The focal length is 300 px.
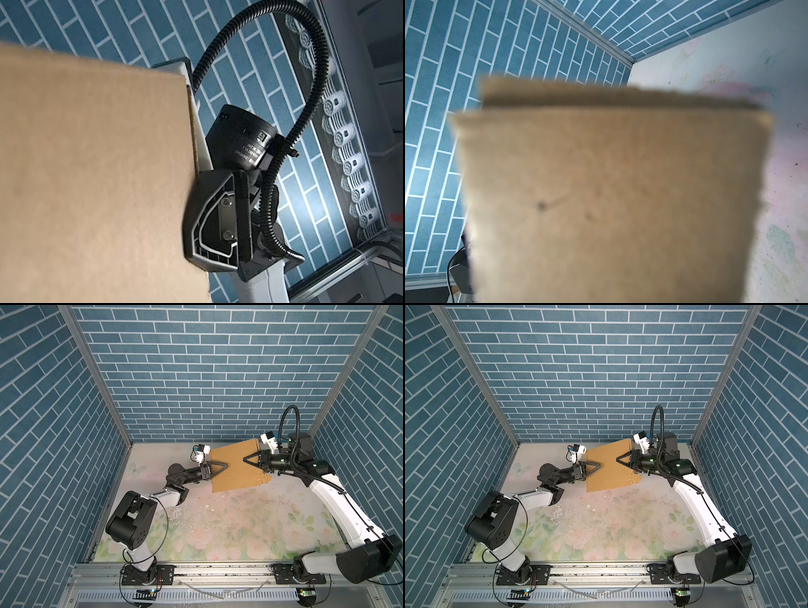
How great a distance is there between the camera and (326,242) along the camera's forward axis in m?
0.87

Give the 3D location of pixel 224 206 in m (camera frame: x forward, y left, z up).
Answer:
(0.213, -0.014, -0.036)

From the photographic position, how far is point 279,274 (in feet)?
1.27

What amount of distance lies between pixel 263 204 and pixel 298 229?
1.804ft

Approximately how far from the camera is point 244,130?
11.98 inches

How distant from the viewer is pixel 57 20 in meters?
0.60

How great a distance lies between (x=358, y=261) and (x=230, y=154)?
2.408 feet

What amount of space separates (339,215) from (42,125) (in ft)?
3.04

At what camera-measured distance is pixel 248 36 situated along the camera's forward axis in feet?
2.48

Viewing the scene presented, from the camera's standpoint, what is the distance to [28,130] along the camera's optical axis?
1.57 inches

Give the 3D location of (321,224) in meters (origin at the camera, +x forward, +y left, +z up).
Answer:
(0.861, -0.295, -0.186)

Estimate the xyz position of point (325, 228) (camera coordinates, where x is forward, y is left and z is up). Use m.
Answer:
(0.866, -0.305, -0.194)

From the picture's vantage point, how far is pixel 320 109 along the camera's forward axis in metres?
0.83

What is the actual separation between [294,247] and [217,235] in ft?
2.27

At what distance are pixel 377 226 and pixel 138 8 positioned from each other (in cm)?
79.6

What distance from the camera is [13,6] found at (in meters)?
0.57

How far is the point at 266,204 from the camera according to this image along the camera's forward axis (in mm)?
332
